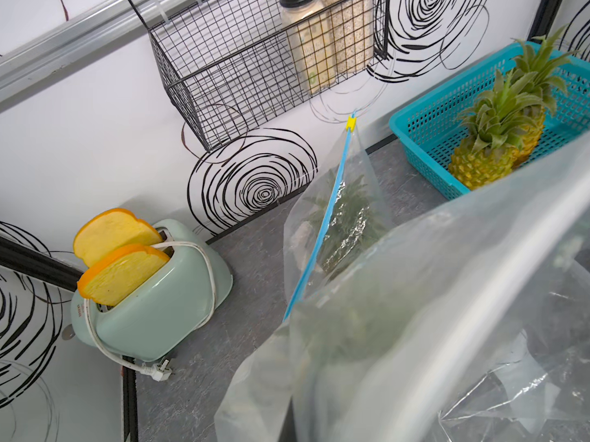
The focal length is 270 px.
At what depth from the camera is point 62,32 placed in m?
0.348

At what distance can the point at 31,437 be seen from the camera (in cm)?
42.9

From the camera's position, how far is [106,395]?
1.848 ft

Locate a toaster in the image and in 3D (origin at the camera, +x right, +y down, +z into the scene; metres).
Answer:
(160, 310), at (-0.224, 0.142, 0.470)

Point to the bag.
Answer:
[452, 302]

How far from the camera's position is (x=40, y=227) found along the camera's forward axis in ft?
1.731

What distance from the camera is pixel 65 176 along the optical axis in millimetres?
485

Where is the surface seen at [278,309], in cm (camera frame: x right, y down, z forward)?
(-3.1, 16.3, 53.6)

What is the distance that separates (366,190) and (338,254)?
0.250 feet

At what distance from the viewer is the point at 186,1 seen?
0.362 m

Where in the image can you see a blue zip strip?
(327, 217)

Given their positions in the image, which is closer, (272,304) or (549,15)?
(272,304)

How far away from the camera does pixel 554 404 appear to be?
0.338 m

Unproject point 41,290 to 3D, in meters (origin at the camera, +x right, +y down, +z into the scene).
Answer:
(-0.488, 0.126, 0.558)

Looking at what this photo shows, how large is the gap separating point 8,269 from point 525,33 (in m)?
1.204

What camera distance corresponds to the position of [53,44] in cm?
35.1

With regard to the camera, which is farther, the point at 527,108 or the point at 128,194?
the point at 128,194

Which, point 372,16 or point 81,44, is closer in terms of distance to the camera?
point 372,16

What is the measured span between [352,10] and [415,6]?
0.318 m

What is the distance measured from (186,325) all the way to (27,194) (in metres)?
0.332
